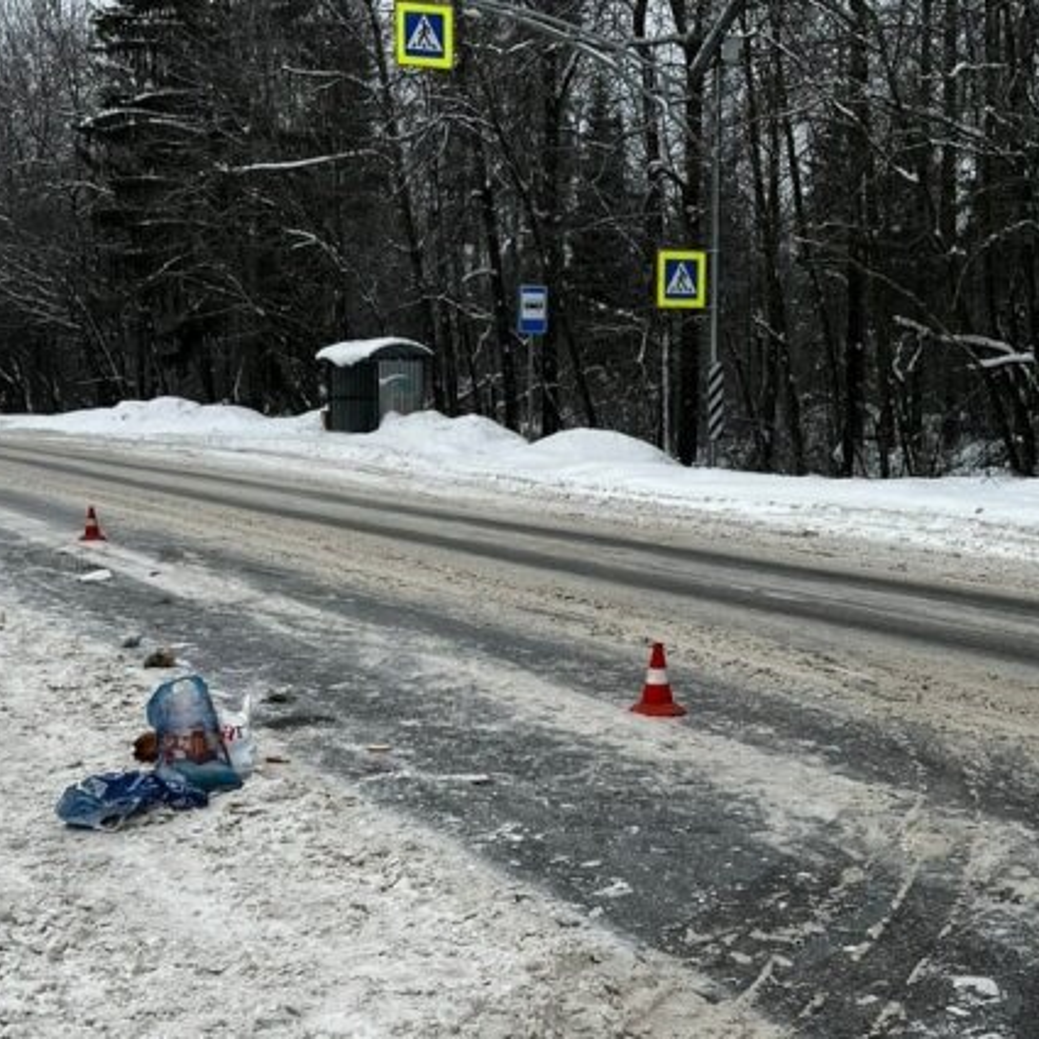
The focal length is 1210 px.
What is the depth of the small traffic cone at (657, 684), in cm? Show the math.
Edge pixels: (657, 641), (657, 717)
Actual span ≈ 35.7 cm
Span in pixels = 717 - 641 = 76 px
Depth = focal length * actual span / span in pixels = 1210 * 35.7 / 76 = 568.4 cm
